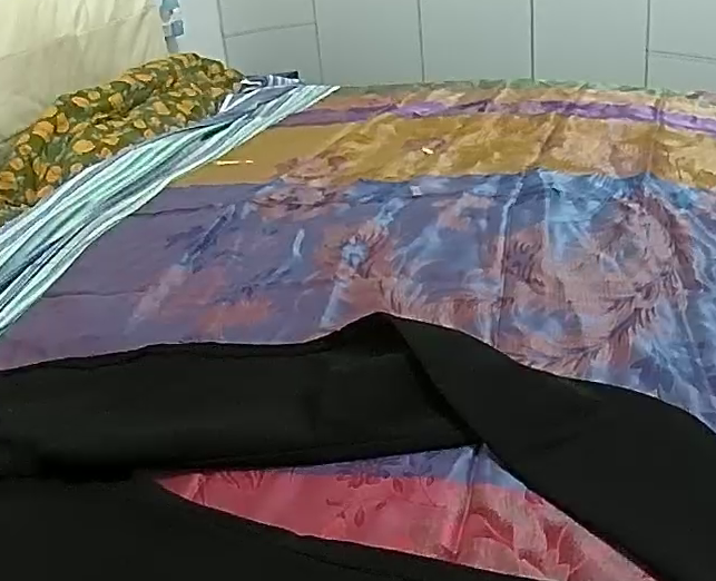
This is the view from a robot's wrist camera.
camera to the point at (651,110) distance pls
134.4 cm
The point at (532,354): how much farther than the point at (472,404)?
8.4 cm
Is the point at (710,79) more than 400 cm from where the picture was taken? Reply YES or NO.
NO
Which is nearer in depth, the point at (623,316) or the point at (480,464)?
the point at (480,464)
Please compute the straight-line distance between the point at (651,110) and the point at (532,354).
99.9 cm
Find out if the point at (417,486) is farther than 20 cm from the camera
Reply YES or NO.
YES
